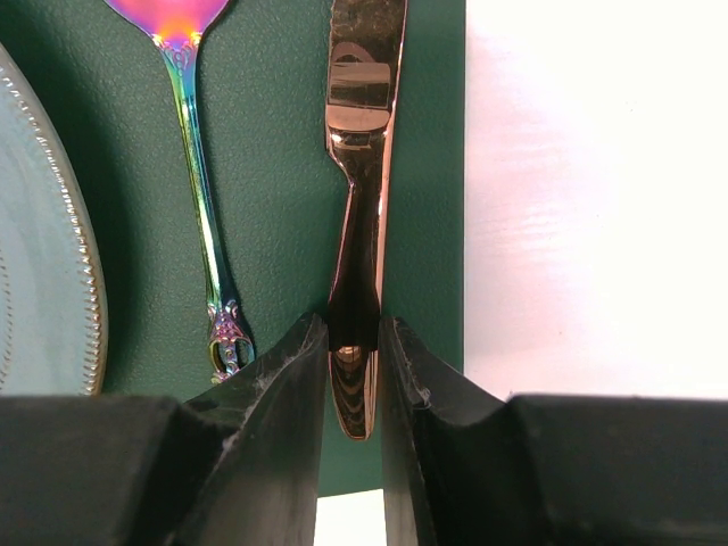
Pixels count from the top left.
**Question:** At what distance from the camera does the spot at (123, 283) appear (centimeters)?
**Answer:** 14.0

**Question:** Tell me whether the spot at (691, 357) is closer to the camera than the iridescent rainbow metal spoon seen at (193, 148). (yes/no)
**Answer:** no

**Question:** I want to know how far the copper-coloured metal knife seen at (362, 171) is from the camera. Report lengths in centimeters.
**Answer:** 13.3

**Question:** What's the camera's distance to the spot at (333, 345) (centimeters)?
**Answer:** 15.2

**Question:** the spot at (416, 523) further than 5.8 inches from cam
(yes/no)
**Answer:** no

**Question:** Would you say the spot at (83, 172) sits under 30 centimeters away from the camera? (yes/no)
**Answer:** yes

